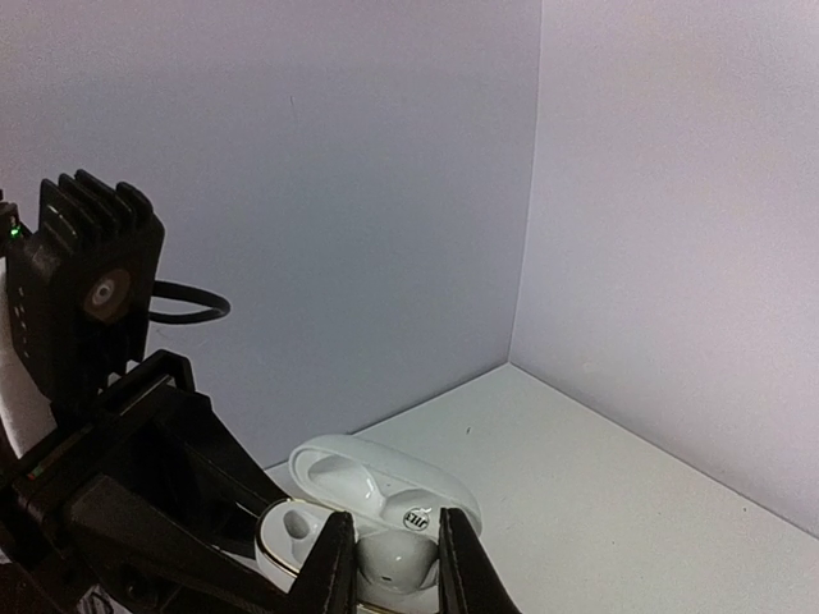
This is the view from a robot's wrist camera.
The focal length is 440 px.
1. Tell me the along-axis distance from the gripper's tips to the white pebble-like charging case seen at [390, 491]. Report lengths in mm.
About 15 millimeters
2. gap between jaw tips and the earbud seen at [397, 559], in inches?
About 0.3 inches
